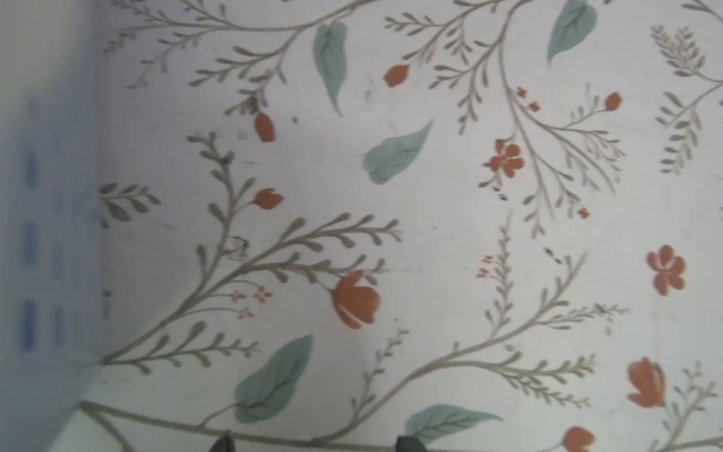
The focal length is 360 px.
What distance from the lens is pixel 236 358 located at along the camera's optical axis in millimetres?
107

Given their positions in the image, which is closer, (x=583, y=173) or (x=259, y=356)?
(x=259, y=356)

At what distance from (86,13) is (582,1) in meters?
0.19

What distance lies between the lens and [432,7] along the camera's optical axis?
150 millimetres

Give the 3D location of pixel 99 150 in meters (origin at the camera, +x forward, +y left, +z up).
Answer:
(0.111, 0.086, 0.023)

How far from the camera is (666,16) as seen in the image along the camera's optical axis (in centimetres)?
17.3

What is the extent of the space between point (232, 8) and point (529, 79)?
115 mm

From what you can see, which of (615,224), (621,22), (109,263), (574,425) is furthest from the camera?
(621,22)

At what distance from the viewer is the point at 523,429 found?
4.81 inches

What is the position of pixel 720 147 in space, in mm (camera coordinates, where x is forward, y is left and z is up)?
(164, -142, 28)

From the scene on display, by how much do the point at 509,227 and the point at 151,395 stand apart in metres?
0.13

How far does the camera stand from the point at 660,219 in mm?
151

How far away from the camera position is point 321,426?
0.11 metres

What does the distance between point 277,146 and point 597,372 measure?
133mm

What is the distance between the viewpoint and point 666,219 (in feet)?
0.50

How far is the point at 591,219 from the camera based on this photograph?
0.14m

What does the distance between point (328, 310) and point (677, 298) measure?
0.426 feet

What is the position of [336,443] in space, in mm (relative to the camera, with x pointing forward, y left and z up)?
(108, 8, -64)

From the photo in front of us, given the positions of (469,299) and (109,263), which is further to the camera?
(469,299)

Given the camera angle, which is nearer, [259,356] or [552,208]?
[259,356]

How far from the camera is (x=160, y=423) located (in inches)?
3.88

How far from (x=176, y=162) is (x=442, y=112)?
0.316 ft

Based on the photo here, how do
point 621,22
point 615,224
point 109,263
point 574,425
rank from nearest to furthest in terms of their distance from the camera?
1. point 109,263
2. point 574,425
3. point 615,224
4. point 621,22
